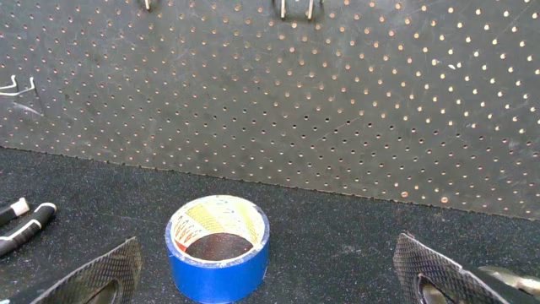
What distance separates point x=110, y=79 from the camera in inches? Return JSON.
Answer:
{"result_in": 14.7}
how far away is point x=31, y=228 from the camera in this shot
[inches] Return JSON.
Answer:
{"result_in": 11.1}
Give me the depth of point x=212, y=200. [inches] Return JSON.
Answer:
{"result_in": 10.8}
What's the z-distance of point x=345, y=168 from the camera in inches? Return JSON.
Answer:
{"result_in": 14.4}
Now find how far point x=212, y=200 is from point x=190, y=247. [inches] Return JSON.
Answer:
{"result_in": 2.1}
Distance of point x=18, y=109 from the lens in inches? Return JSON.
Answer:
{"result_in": 16.5}
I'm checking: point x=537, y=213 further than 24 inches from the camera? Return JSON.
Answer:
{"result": false}
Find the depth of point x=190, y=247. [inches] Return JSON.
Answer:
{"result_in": 10.9}
